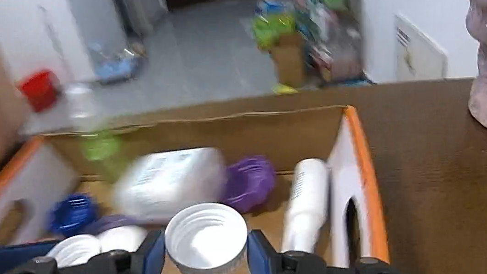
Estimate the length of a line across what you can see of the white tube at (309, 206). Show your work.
Real size ~ 3.2 cm
Edge pixels: (287, 204), (328, 208)
Size in pixels = sqrt((328 - 287)**2 + (208 - 204)**2) = 41 px
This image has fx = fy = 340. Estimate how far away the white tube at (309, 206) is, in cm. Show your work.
Distance from the camera = focal length * real size / size in pixels = 340 * 3.2 / 41 = 26.5 cm
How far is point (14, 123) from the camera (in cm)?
48.9
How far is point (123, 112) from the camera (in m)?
2.335
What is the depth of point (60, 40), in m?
2.547
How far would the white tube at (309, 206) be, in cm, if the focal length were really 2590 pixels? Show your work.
Distance from the camera = focal length * real size / size in pixels = 2590 * 3.2 / 41 = 202.1 cm
